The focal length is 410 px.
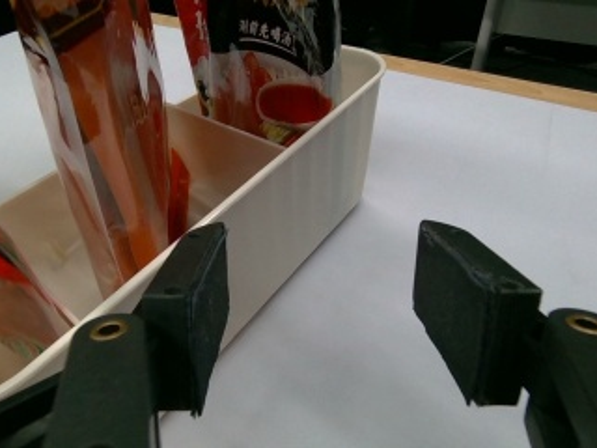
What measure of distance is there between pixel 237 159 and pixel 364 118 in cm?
7.8

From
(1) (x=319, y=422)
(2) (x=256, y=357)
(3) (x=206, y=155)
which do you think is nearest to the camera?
(1) (x=319, y=422)

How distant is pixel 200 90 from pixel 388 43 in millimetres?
1824

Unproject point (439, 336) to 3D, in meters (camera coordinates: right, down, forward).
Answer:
(0.031, 0.025, 0.089)

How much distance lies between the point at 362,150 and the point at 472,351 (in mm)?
167

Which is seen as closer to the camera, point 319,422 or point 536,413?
point 536,413

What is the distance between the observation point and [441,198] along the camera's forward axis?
0.27m

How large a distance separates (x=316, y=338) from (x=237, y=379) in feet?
0.14

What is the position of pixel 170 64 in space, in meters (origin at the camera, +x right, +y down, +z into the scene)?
(-0.146, -0.182, 0.457)

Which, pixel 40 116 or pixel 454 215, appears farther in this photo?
pixel 40 116

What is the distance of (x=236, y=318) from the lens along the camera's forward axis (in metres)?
0.19

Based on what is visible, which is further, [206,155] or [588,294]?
[206,155]

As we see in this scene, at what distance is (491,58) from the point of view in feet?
6.21

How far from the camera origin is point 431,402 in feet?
0.59

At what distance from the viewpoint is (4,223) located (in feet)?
0.70

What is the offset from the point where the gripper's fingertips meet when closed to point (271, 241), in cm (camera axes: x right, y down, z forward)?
(-1.8, 0.1, 7.0)

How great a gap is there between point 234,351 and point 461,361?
0.468 feet

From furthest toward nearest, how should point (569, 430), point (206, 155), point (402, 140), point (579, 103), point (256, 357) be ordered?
1. point (579, 103)
2. point (402, 140)
3. point (206, 155)
4. point (256, 357)
5. point (569, 430)

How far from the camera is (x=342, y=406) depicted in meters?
0.18

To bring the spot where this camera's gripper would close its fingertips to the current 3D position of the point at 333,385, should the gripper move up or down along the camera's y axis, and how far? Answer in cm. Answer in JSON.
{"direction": "down", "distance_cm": 6.8}

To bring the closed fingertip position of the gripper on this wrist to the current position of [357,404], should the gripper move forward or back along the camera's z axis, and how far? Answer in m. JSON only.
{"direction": "forward", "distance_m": 0.069}

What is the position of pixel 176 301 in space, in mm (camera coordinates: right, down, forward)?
(-21, 13, 69)

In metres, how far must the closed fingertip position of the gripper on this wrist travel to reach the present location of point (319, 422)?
0.10

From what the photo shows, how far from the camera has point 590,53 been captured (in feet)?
5.71

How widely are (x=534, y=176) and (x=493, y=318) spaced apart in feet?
0.84

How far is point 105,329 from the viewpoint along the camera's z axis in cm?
6.7

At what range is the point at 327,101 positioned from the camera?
0.604 feet
